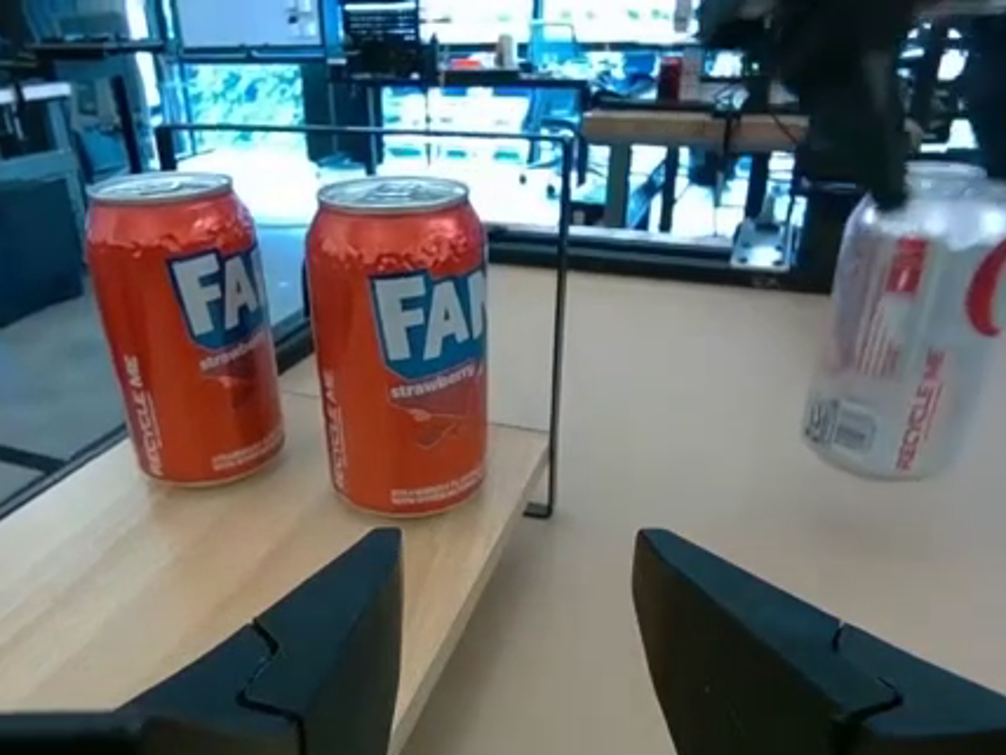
Question: Before I go further, how long is the red can at (172, 245)?
A) 127 mm
B) 204 mm
C) 79 mm
Answer: A) 127 mm

Question: What width must the gripper clear to close on the red can at (172, 245)?
A) 37 mm
B) 105 mm
C) 62 mm
D) 22 mm
Answer: C) 62 mm

Question: Along the viewing direction, how far away is the silver cola can at (929, 255)?
A) 276 mm
B) 773 mm
C) 165 mm
D) 461 mm
Answer: A) 276 mm

